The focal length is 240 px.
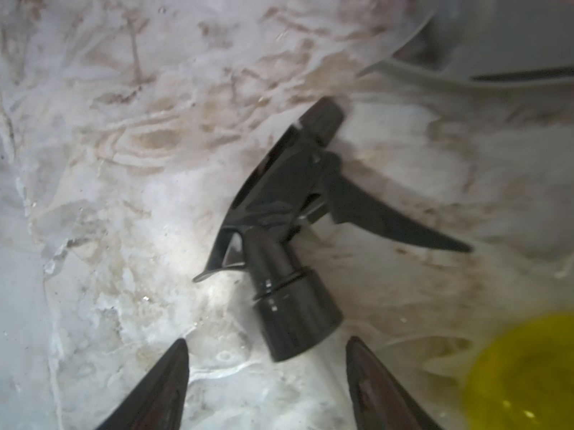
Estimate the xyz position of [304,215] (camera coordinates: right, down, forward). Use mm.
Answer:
(7, 0, 99)

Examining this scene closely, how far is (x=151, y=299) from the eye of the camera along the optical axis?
124mm

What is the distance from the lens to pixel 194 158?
11.8 cm

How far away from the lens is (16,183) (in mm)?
132

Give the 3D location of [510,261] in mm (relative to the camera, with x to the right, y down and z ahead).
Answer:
(88, 17, 103)

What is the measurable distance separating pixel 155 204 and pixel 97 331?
0.255 feet

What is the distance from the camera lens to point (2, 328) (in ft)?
0.451

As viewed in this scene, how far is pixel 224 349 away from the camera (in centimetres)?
12.0

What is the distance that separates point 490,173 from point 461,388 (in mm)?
83

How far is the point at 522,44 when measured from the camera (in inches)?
3.46

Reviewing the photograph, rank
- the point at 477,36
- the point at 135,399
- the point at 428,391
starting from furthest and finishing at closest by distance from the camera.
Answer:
1. the point at 428,391
2. the point at 477,36
3. the point at 135,399

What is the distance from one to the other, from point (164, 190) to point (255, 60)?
0.075 metres

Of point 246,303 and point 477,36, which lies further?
point 246,303

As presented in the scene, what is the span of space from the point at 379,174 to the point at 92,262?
0.156 metres

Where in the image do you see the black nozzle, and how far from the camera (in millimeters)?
[301,208], 98 millimeters

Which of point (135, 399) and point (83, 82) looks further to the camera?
point (83, 82)

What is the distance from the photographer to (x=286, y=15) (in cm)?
11.0

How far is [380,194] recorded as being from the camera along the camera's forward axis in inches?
4.24
